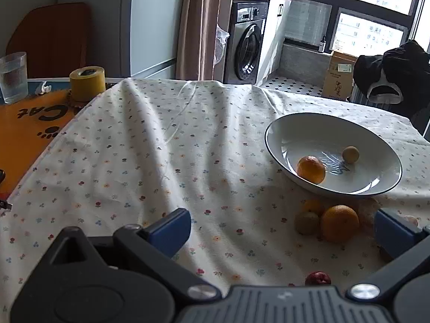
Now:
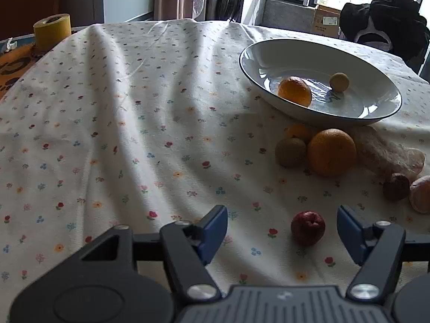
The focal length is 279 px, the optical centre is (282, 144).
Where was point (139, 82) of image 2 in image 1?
[176, 150]
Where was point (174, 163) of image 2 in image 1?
[213, 228]
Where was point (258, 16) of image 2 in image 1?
[275, 62]
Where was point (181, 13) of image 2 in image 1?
[202, 60]
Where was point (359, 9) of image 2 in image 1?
[372, 61]
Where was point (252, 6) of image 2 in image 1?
[269, 53]
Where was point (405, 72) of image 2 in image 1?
[411, 135]
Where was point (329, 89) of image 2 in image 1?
[341, 161]
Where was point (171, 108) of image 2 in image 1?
[207, 178]
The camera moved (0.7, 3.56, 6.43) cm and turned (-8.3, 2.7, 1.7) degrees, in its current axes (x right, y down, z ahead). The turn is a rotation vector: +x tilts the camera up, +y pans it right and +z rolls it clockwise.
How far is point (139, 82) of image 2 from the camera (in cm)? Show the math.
In image 1: (176, 150)
Lens distortion: too large to triangulate
Estimated depth: about 30.9 cm
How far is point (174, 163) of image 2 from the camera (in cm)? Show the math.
In image 1: (213, 228)
Lens distortion: too large to triangulate
Estimated depth: about 22.6 cm
